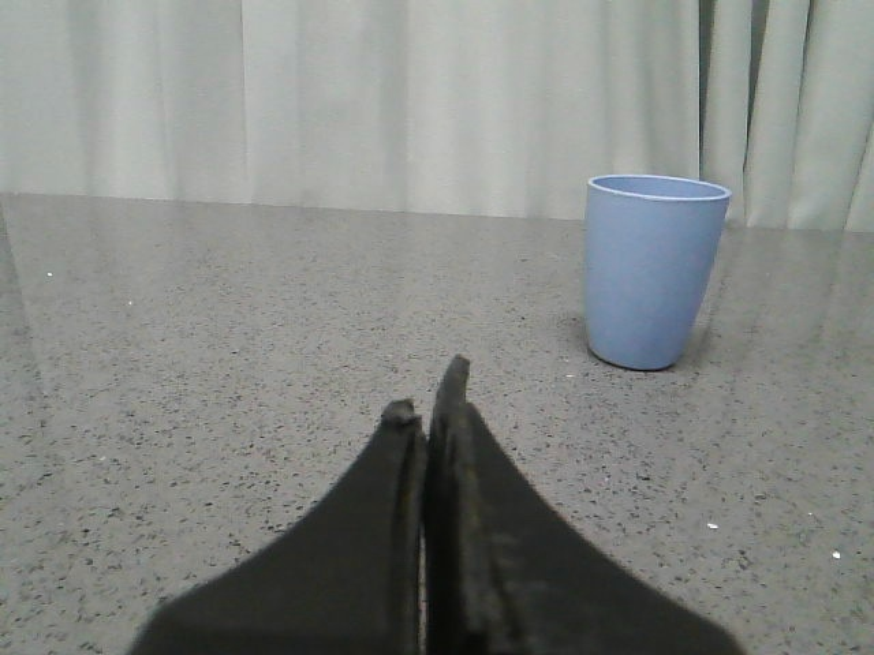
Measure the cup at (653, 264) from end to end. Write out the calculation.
Real span ≈ 12.1 cm
Edge pixels: (647, 368), (659, 176)
Span in pixels = √((659 - 647)² + (368 - 176)²) = 192 px
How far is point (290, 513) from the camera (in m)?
0.258
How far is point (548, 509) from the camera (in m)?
0.085
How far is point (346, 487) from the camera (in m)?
0.089
